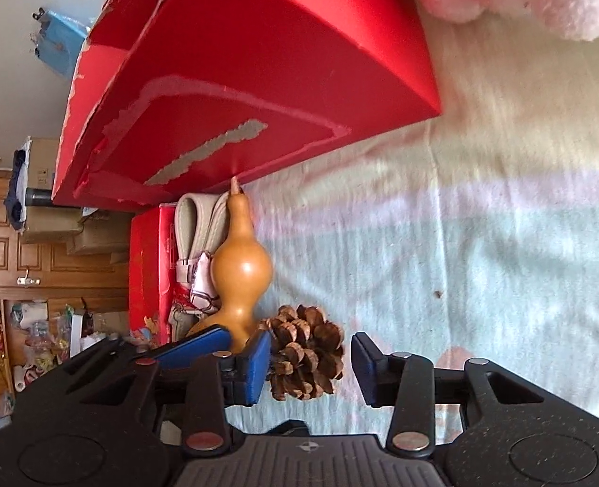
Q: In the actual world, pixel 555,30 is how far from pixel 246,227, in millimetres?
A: 199 millimetres
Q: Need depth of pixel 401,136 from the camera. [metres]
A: Depth: 0.168 metres.
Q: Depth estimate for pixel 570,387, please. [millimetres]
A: I'd estimate 102 millimetres.
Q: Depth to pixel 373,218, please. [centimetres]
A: Roughly 17.9 centimetres.
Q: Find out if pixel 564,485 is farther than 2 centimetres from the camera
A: Yes.
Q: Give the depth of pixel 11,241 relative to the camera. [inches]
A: The depth is 73.9 inches.
